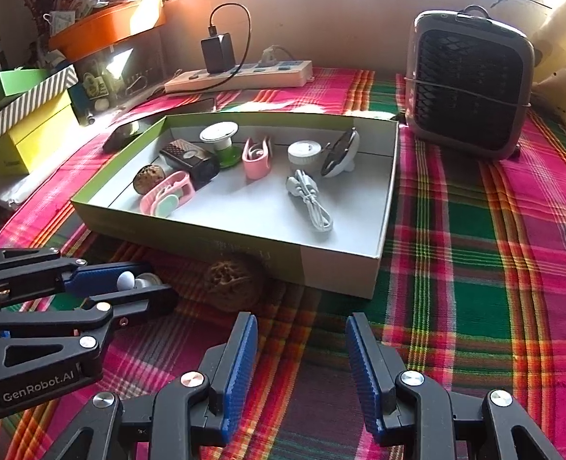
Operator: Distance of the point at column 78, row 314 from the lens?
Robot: about 110 mm
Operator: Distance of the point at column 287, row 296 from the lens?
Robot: about 165 mm
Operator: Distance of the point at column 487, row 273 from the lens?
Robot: about 154 mm
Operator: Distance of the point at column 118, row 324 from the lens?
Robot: about 126 mm
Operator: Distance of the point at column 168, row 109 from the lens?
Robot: about 393 mm
